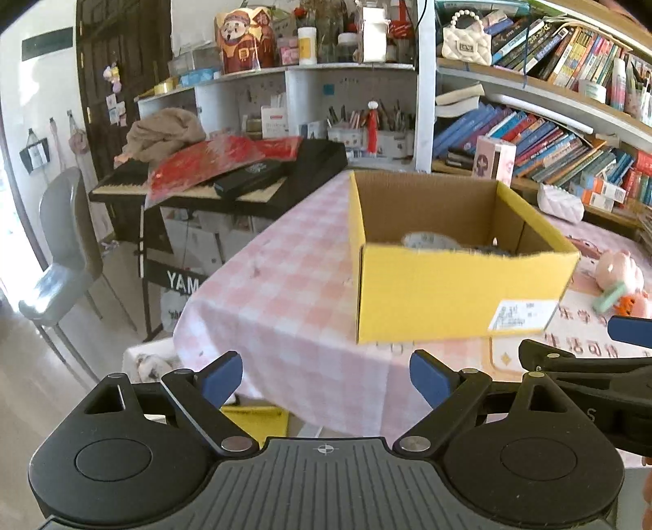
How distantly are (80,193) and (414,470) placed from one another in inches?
54.53

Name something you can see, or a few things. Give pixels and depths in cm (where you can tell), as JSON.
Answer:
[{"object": "keyboard piano", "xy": [254, 196], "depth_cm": 62.6}, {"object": "yellow cardboard box", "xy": [460, 291], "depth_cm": 26.4}, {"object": "pink checked table", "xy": [285, 285], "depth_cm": 39.4}, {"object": "grey chair", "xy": [65, 252]}]

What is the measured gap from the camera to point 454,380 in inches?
3.88

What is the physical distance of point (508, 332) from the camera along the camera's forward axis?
0.298 metres

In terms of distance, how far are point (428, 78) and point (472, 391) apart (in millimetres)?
742

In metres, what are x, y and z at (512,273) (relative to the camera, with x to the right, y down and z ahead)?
(0.173, -0.008, 0.247)

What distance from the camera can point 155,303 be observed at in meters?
1.342

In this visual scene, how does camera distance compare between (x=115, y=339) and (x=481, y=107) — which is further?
(x=115, y=339)

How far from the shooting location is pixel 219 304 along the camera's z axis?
366 mm

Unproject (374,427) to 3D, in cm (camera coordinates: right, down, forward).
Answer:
(6.3, 19.6, 37.6)

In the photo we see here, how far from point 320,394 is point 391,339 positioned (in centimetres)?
13.4

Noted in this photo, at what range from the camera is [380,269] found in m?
0.253

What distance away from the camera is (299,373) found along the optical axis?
1.197 ft

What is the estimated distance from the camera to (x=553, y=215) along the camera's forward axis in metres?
0.583

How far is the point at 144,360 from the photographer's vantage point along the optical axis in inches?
40.97

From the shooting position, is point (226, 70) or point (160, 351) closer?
point (226, 70)

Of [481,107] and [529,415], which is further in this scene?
[481,107]

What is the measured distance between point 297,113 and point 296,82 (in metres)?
0.103
